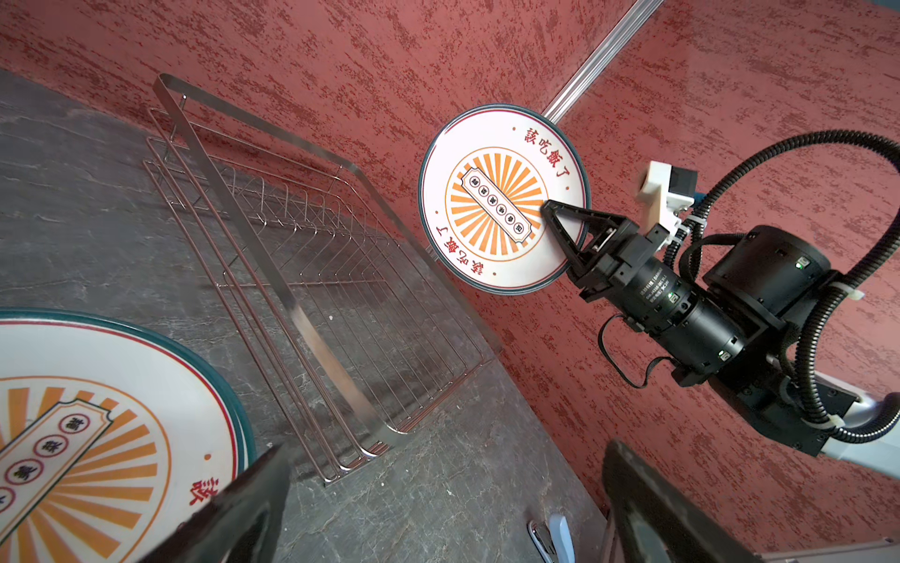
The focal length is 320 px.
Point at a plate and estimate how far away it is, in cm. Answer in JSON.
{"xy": [501, 163], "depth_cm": 33.2}
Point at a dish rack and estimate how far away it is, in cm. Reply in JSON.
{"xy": [363, 337], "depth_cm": 44.7}
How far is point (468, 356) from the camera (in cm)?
65.1
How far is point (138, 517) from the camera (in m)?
0.165
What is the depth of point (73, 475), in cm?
15.9
